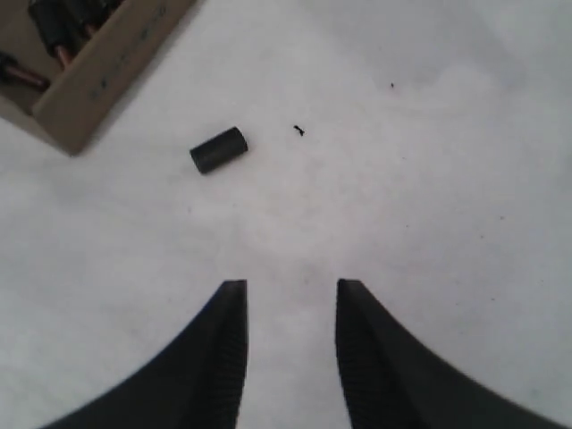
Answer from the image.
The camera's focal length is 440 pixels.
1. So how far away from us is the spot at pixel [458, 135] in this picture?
0.289 meters
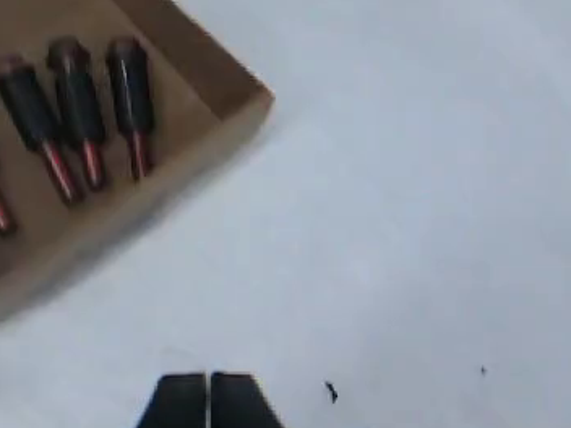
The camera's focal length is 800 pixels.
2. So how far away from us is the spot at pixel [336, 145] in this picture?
0.387 meters
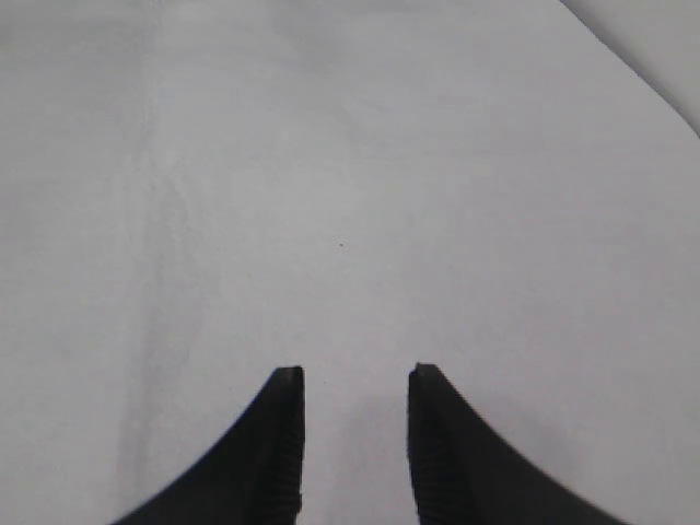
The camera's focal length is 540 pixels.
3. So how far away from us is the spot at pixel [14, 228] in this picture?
0.283 meters
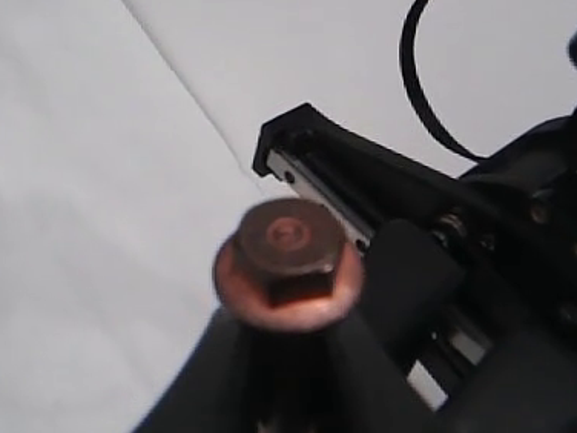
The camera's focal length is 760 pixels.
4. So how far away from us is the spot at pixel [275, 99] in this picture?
0.816 meters
